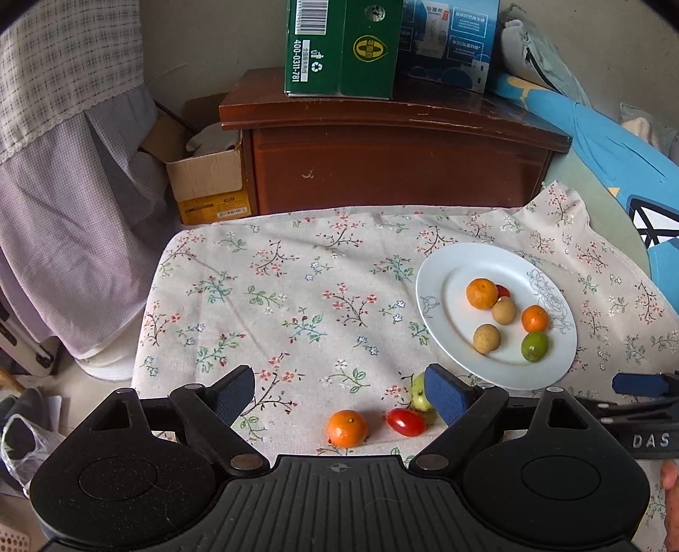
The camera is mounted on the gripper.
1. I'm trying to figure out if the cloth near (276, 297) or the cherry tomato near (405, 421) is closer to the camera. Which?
cherry tomato
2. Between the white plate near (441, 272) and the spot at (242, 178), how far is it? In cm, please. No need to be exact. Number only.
34
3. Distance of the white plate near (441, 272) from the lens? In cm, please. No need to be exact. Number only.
34
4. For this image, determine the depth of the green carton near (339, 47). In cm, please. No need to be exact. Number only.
25
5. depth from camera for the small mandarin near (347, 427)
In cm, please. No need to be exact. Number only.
21
